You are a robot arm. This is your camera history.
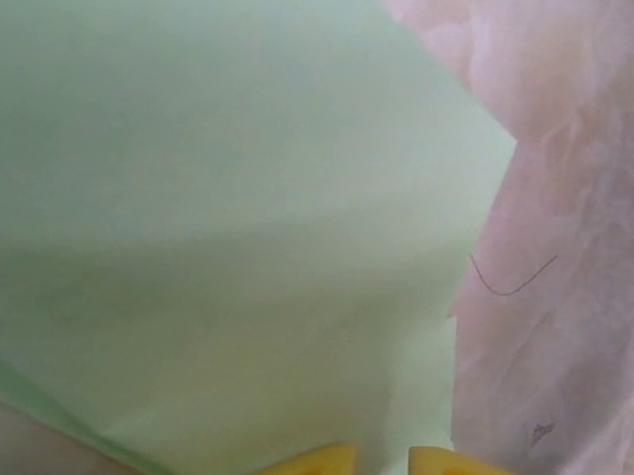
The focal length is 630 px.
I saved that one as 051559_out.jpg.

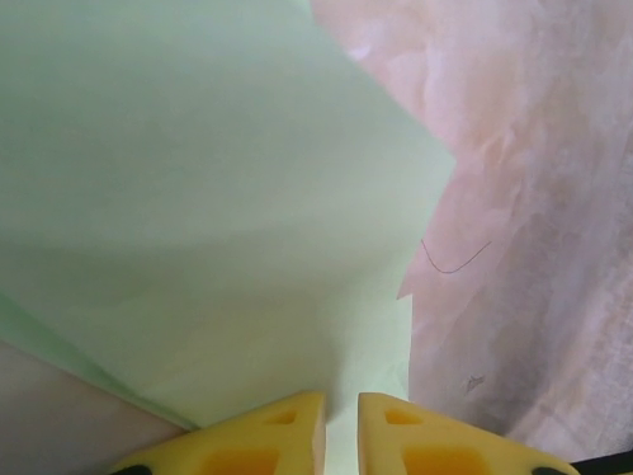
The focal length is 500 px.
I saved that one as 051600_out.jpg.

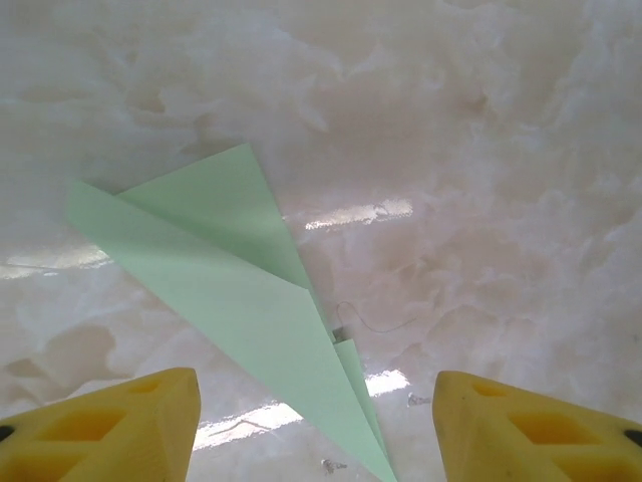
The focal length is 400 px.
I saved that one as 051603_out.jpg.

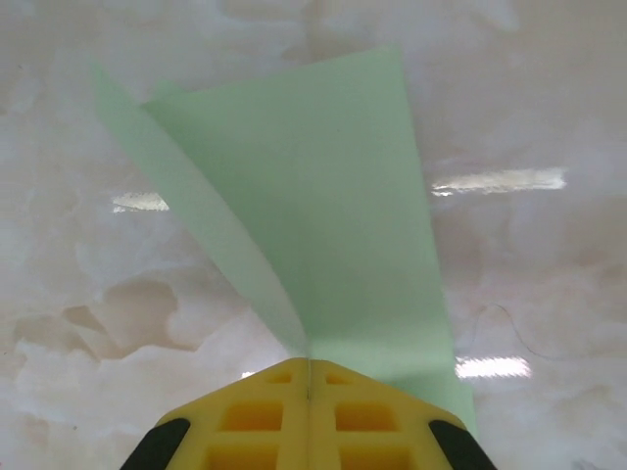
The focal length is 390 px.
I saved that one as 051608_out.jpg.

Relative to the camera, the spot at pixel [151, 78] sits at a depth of 111 millimeters.
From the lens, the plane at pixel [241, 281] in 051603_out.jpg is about 173 millimeters away.
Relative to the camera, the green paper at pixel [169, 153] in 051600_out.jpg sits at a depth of 64 millimeters.
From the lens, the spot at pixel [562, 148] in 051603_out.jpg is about 212 millimeters away.
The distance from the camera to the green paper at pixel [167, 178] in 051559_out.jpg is 67 millimeters.
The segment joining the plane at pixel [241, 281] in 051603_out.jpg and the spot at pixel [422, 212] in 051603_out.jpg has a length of 93 millimeters.
